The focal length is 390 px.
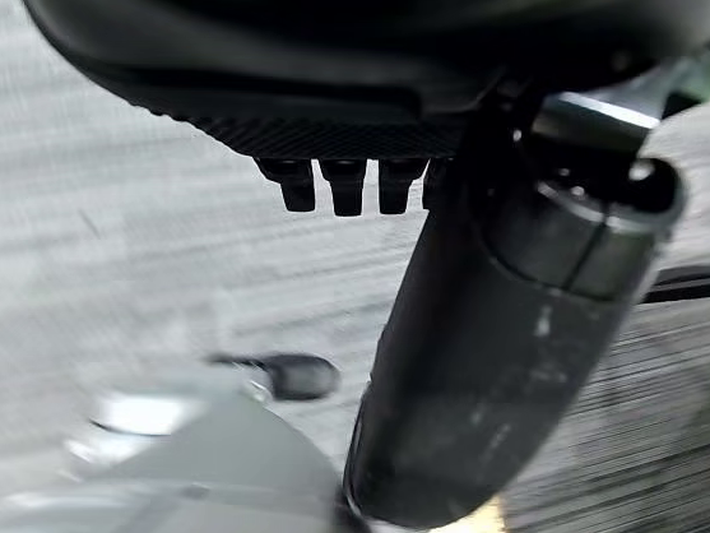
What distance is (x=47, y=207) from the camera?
1.956 ft

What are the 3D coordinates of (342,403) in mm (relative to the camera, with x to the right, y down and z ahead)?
(-18, 210, 587)

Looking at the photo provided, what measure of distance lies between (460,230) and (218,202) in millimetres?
614

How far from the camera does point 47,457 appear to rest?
552mm

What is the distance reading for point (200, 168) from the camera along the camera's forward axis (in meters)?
0.63

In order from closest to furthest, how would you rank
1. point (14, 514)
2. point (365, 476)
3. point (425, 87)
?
point (425, 87) < point (365, 476) < point (14, 514)

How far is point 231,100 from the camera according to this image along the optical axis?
0.06 meters

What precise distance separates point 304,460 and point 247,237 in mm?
478

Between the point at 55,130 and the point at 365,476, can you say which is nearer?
the point at 365,476

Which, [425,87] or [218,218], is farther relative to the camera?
[218,218]

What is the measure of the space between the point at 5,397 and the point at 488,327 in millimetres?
733

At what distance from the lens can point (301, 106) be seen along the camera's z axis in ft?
0.20

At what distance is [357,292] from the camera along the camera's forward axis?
615mm

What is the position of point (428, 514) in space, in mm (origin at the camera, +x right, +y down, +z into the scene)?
(17, 56, 85)

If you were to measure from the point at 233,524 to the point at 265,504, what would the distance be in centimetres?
1.4

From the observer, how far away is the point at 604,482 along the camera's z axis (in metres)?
0.61

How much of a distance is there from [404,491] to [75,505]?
116 millimetres

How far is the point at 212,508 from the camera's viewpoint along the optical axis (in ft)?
0.46

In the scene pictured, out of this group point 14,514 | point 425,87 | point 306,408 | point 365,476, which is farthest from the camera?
point 306,408

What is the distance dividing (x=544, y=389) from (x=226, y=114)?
0.07 metres

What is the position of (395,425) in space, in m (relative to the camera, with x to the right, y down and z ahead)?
(0.008, 0.031, 0.075)

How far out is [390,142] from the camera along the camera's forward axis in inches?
2.92

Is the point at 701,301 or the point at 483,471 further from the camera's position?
the point at 701,301
